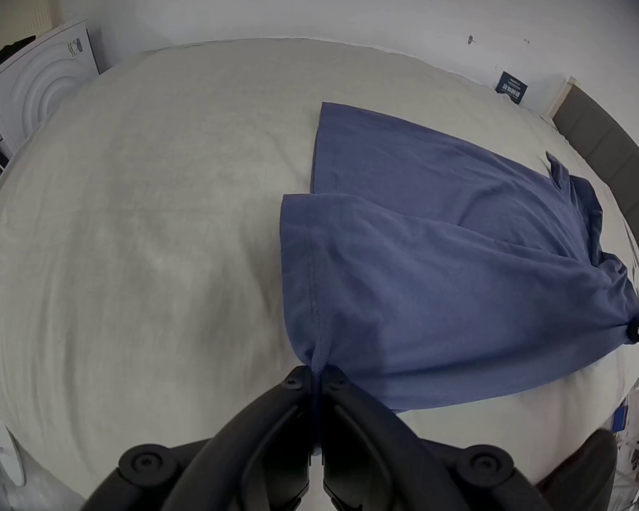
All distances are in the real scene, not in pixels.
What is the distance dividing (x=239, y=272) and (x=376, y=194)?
0.483ft

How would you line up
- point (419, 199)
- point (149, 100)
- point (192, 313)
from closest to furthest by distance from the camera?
point (192, 313)
point (419, 199)
point (149, 100)

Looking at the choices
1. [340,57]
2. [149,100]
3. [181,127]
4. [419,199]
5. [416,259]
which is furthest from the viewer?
[340,57]

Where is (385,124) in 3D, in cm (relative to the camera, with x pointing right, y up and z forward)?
(8.8, 17.4, 27.6)

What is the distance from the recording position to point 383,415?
0.064 metres

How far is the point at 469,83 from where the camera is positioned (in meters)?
0.631

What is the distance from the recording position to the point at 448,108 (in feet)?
1.274

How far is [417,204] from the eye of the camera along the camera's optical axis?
22.5 cm

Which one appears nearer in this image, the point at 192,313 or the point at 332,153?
the point at 192,313

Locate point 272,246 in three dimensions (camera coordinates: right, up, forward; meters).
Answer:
(-0.038, 0.008, 0.188)

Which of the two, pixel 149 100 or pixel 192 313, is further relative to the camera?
pixel 149 100

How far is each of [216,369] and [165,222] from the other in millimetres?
147

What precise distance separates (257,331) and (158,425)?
0.350 feet

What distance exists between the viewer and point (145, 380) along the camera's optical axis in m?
0.126

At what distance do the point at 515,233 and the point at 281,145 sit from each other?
0.294 metres

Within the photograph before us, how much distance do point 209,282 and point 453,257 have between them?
0.688 feet

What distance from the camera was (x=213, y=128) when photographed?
0.282 m

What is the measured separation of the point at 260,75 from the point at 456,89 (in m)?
0.548

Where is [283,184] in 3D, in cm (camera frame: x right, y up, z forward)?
(-3.5, 6.9, 22.4)

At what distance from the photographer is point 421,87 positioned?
0.451 metres

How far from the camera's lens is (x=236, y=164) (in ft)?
0.782

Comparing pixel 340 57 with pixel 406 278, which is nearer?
pixel 406 278

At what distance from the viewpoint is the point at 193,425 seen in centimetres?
11.7
